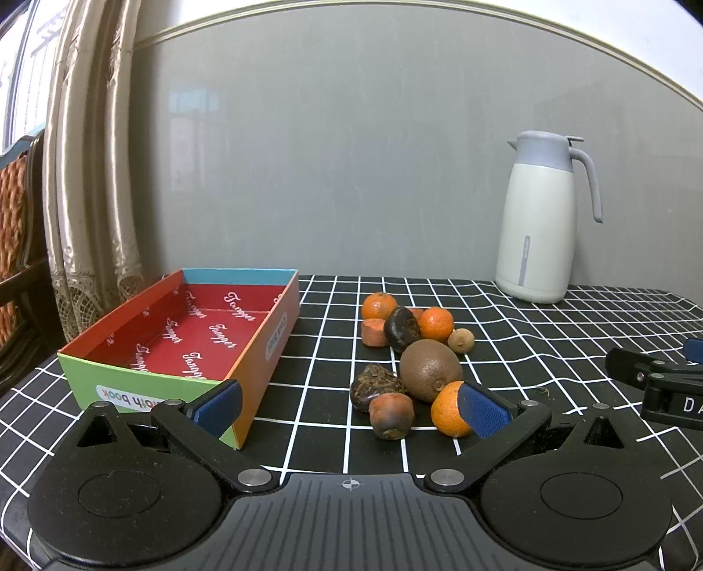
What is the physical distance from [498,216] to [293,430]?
19.65 inches

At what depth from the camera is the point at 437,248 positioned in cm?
56.1

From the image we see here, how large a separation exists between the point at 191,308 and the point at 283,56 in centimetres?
46.2

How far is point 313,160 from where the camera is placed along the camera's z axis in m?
0.526

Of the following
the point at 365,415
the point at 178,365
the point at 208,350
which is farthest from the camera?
the point at 208,350

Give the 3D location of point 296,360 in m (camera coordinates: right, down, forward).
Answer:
(-0.052, 0.055, 0.308)

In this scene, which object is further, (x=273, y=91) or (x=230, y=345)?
(x=273, y=91)

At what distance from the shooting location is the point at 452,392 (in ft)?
0.683

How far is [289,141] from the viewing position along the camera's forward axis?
1.694 ft

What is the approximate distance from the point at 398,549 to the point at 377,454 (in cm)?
17.1

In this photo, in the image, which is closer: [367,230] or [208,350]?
[208,350]

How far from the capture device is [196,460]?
0.065m

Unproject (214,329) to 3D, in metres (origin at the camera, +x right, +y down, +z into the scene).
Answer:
(-0.158, 0.031, 0.357)

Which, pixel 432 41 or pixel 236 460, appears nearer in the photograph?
pixel 236 460

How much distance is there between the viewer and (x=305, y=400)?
25.3 centimetres

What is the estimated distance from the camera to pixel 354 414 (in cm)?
23.8

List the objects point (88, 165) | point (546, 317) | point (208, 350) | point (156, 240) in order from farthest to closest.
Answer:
1. point (156, 240)
2. point (88, 165)
3. point (546, 317)
4. point (208, 350)

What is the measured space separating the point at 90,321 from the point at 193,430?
24.63 inches

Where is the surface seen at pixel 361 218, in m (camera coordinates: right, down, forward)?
(0.019, -0.145, 0.555)

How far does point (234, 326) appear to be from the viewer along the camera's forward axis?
0.368m

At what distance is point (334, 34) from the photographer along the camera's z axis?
0.438 metres

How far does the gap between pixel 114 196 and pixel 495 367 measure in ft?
2.249
